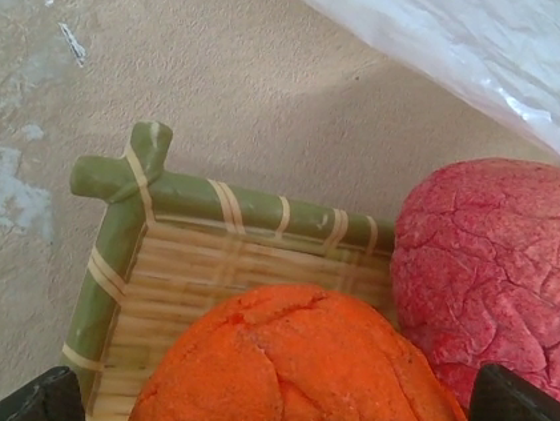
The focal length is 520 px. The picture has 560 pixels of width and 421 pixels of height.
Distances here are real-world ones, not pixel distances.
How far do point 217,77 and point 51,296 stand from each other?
0.07 meters

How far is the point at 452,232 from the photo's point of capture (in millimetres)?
110

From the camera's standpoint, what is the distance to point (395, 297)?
0.12 m

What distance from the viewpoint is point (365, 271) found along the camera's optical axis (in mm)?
147

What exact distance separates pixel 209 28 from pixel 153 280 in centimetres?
7.3

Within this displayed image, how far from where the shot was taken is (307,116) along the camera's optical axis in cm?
15.5

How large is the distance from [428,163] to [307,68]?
0.05 meters

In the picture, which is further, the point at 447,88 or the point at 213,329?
the point at 447,88

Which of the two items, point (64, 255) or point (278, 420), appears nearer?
point (278, 420)

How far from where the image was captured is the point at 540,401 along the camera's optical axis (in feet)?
0.25

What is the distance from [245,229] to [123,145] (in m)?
0.04

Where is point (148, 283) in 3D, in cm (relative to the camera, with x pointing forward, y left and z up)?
(11.9, 3.0, -1.7)

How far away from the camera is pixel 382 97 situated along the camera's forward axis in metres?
0.16

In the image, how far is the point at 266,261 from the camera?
5.24 inches

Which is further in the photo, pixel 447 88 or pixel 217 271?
pixel 447 88

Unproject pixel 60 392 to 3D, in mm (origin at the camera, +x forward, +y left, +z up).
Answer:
(89, 38, -32)

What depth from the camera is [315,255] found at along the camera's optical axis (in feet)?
0.46

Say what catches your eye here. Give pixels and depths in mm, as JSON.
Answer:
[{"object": "orange fruit", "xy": [301, 416], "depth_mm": 81}, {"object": "pink-red fruit", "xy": [534, 283], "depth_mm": 99}, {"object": "woven mat", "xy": [194, 243], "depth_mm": 122}]
